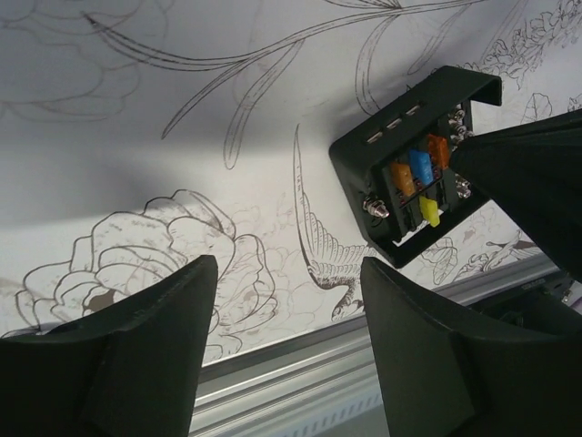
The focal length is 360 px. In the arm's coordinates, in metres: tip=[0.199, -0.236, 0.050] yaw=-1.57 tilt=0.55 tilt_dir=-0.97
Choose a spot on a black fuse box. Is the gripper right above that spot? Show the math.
Black fuse box: pixel (406, 199)
Spot straight below the gripper: (238, 210)
Offset right in the picture ≈ 0.089 m
Offset up in the picture ≈ -0.003 m
Picture right, in the arm's axes = (cos(yaw), sin(yaw)) = (cos(-1.57), sin(-1.57)) = (0.001, -1.000)
Picture up, in the arm's axes = (-sin(yaw), cos(yaw)) = (1.000, 0.001)
Move = offset right × picture right + offset up × picture up = 0.089 × (0.001, -1.000) + (-0.003) × (1.000, 0.001) = (-0.003, -0.089) m
New position = tip + move = (0.199, -0.236) + (-0.003, -0.089) = (0.196, -0.325) m
Distance to move = √((-0.003)² + (-0.089)²) = 0.089 m
Lined up (within 0.02 m)? 0.089 ≥ 0.02, so no
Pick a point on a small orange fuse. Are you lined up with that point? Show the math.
Small orange fuse: pixel (437, 143)
Spot straight below the gripper: (238, 210)
Offset right in the picture ≈ 0.097 m
Offset up in the picture ≈ 0.030 m
Picture right, in the arm's axes = (cos(yaw), sin(yaw)) = (cos(-1.57), sin(-1.57)) = (0.001, -1.000)
Picture up, in the arm's axes = (-sin(yaw), cos(yaw)) = (1.000, 0.001)
Move = offset right × picture right + offset up × picture up = 0.097 × (0.001, -1.000) + 0.030 × (1.000, 0.001) = (0.030, -0.097) m
New position = tip + move = (0.199, -0.236) + (0.030, -0.097) = (0.229, -0.333) m
Distance to move = √(0.030² + (-0.097)²) = 0.102 m
Lined up (within 0.02 m)? 0.102 ≥ 0.02, so no
